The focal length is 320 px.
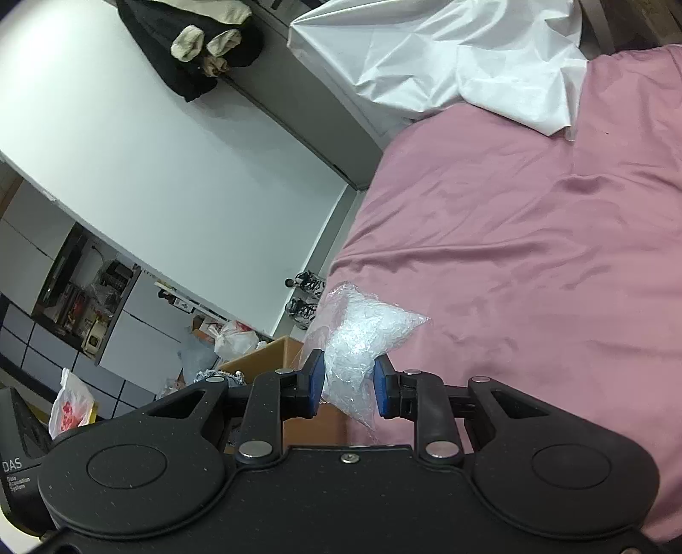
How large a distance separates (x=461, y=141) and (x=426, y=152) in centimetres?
6.9

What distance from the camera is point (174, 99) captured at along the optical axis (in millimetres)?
1061

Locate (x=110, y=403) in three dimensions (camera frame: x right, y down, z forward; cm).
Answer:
(-206.5, 105.0, 201.2)

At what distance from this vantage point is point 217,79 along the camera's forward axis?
1.17m

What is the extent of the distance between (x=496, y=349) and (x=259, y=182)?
1.32 meters

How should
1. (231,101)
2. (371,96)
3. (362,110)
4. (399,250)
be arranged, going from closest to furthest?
(399,250)
(371,96)
(362,110)
(231,101)

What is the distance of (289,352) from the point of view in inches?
12.18

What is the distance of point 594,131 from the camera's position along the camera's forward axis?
9.35 inches

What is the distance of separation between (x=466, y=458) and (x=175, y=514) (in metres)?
0.06

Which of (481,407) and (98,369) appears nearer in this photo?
(481,407)

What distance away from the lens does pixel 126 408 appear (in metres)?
2.11

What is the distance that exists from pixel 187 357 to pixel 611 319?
7.084 feet

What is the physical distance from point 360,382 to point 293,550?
10.0cm

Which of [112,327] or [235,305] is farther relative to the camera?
[112,327]

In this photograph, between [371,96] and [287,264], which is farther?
[287,264]

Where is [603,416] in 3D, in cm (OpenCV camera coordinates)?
(16.4, 8.7, 14.2)

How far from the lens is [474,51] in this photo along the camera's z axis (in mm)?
436

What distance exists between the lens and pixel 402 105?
0.53 metres

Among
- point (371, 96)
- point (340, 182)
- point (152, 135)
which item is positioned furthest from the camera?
point (340, 182)

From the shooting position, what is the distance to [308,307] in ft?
4.03

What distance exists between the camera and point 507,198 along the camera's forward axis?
0.31m

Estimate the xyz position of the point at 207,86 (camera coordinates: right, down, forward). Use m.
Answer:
(-0.614, -0.841, 1.087)

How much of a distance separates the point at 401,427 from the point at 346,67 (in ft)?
2.10
